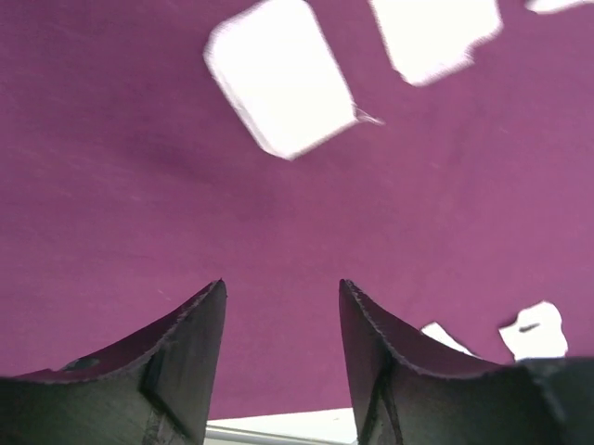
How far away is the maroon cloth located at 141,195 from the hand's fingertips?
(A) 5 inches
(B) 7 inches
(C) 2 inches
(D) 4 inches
(D)
